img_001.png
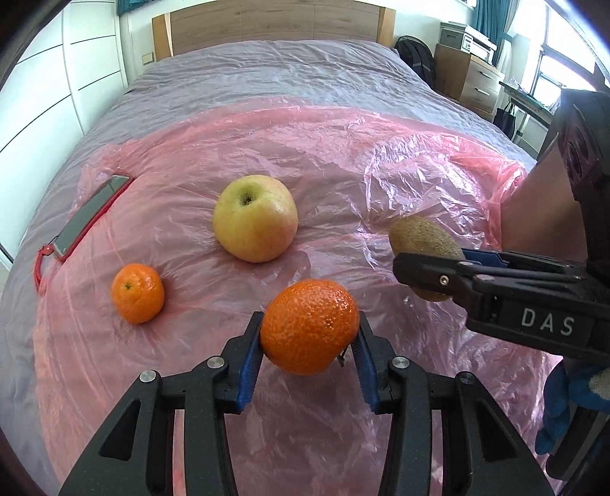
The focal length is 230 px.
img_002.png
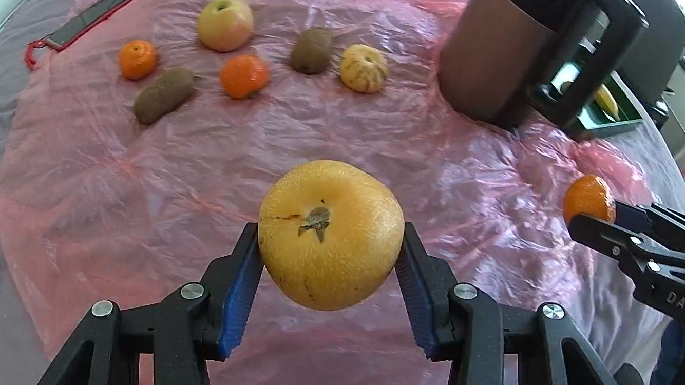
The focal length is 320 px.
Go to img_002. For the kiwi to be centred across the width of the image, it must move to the right.
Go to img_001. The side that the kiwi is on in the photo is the right.
